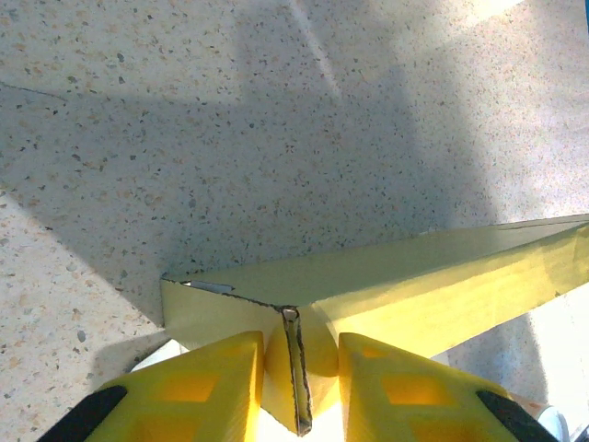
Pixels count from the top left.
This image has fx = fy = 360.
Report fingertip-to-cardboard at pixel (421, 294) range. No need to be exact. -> My estimate: 4 cm.
